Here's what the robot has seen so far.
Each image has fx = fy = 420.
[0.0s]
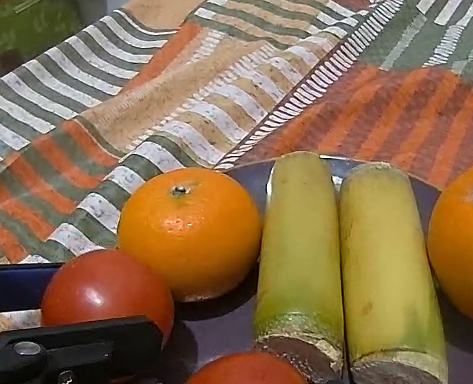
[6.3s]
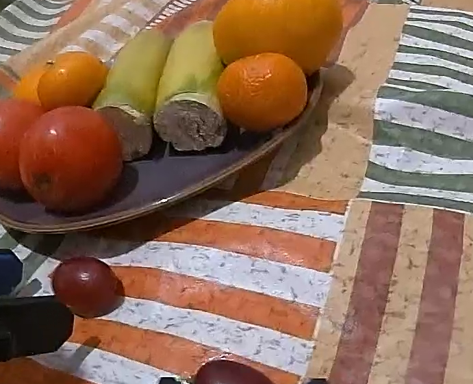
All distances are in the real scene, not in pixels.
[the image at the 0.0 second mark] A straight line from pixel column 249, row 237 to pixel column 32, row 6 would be sixty inches long.
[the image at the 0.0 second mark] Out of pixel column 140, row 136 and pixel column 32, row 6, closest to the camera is pixel column 140, row 136.
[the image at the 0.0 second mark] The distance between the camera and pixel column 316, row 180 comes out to eight inches.
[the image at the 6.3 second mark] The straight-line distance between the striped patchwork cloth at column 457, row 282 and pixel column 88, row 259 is five inches.
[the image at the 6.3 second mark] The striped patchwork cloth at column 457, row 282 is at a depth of five inches.
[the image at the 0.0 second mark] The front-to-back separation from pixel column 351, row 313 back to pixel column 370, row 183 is two inches.
